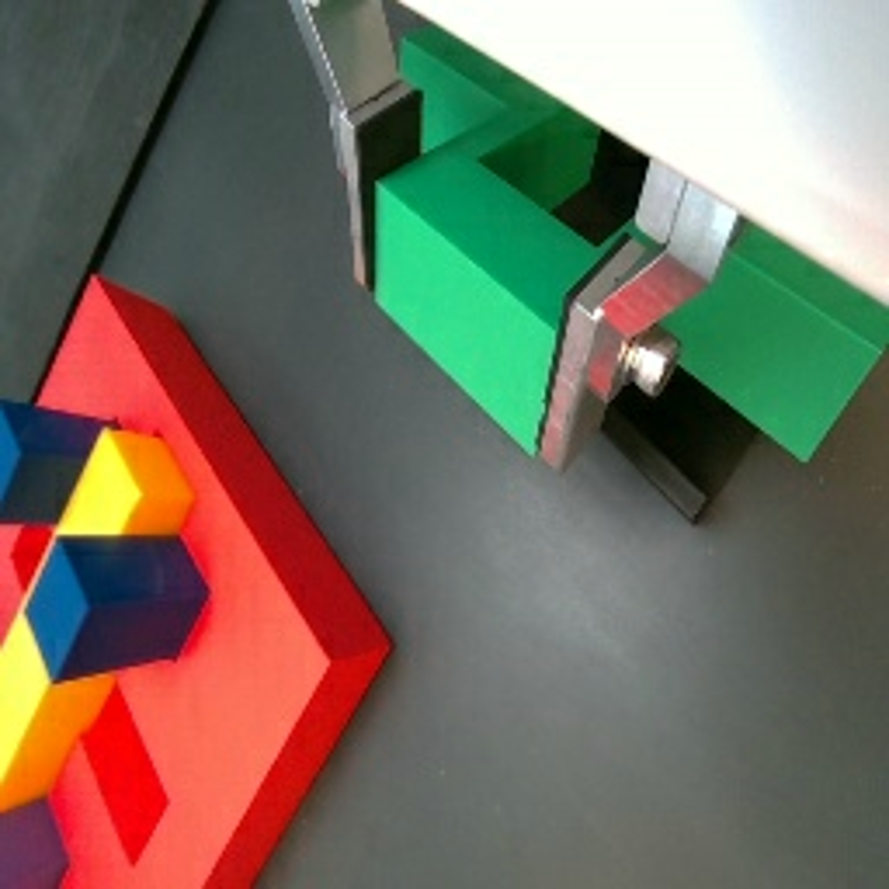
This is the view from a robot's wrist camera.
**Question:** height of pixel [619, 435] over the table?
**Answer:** 4.8 centimeters

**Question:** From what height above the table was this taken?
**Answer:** 23.7 centimeters

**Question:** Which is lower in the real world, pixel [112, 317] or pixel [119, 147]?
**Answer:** pixel [119, 147]

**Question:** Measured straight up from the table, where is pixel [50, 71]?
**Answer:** 5.3 centimeters

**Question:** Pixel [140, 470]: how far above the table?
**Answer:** 7.5 centimeters

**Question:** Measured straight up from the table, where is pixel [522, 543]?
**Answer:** 0.0 centimeters

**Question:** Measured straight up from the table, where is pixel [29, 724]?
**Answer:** 8.0 centimeters

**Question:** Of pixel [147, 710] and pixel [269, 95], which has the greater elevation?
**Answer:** pixel [147, 710]

